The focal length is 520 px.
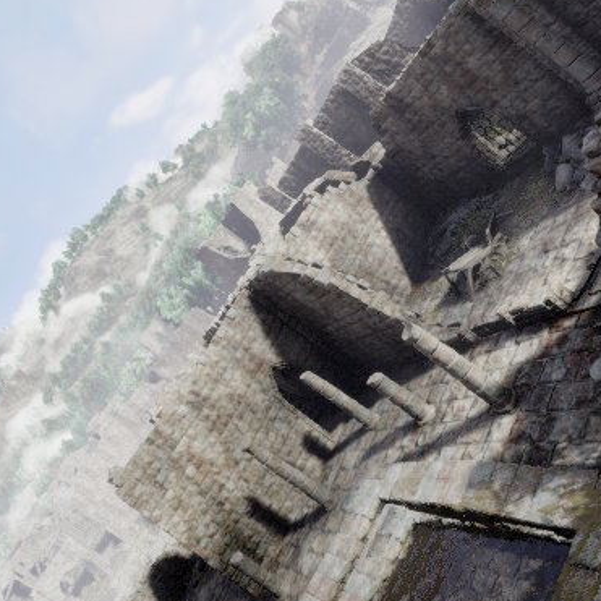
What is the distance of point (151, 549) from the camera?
55.2m

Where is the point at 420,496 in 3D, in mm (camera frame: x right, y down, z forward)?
(3114, 5289, 14372)

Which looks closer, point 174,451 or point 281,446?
point 174,451

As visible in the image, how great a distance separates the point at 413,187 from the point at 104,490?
55.1m

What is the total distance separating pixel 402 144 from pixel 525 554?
19196mm

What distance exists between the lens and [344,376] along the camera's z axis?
2380 centimetres

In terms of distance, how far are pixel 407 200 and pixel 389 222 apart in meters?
1.77

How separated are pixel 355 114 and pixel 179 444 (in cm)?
2427

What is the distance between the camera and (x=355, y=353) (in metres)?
22.9

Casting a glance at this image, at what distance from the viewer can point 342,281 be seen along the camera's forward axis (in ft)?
63.8

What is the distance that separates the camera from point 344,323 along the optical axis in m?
21.2

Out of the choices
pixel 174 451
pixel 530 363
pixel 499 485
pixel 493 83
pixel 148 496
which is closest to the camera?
pixel 499 485

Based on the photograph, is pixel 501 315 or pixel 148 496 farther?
pixel 148 496

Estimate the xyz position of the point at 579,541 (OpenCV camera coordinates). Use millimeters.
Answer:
(4757, 4240, 9764)

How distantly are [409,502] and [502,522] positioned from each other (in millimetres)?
3174

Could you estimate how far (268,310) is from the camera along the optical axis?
76.1 ft

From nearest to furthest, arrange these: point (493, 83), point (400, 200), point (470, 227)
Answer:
point (493, 83)
point (470, 227)
point (400, 200)

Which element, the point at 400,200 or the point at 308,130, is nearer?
the point at 400,200

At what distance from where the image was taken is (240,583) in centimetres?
1936

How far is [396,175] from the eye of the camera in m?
27.6

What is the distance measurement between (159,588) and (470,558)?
20879 mm

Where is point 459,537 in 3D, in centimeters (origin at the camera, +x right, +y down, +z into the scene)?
(376, 578, 1312)

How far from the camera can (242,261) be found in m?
45.4
